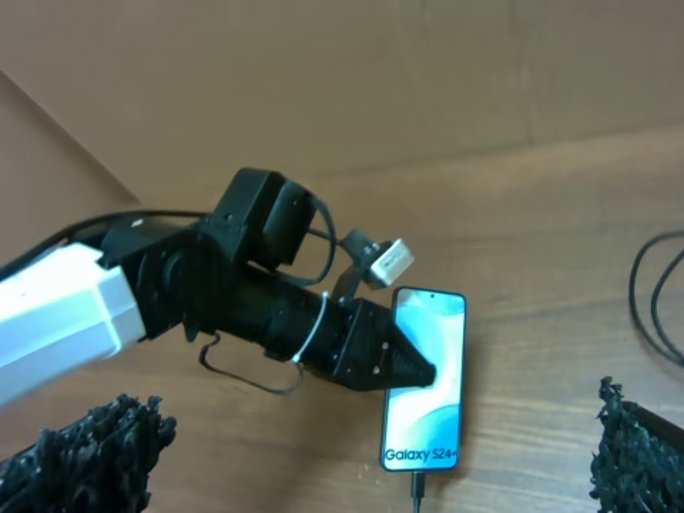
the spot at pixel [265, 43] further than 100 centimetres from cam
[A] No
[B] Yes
[A] No
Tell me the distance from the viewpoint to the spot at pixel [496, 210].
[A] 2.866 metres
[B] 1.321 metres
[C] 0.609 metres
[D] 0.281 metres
[C] 0.609 metres
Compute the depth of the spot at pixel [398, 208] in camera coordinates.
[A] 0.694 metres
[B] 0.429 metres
[A] 0.694 metres
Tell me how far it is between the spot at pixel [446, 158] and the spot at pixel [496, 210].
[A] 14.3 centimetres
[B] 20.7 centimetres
[A] 14.3 centimetres
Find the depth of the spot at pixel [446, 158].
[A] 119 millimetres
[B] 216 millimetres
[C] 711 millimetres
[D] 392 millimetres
[C] 711 millimetres
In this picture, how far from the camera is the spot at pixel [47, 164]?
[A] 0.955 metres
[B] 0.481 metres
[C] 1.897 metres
[A] 0.955 metres
